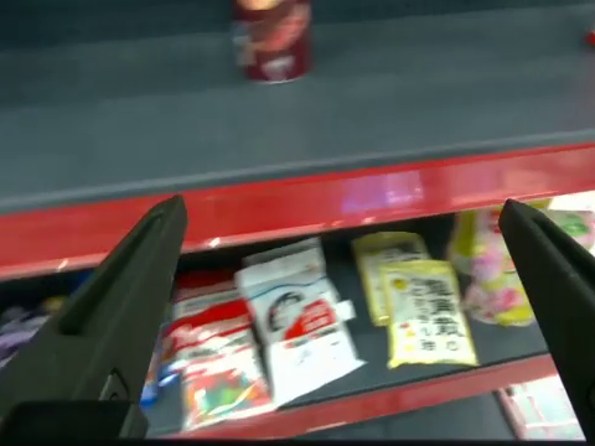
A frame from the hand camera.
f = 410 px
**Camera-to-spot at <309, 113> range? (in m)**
~0.34 m

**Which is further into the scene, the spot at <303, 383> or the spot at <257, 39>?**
The spot at <303, 383>

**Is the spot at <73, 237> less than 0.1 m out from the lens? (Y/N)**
N

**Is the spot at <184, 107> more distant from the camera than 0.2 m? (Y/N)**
Y

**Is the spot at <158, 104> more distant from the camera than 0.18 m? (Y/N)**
Y

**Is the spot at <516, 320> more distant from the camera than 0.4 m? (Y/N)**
Y

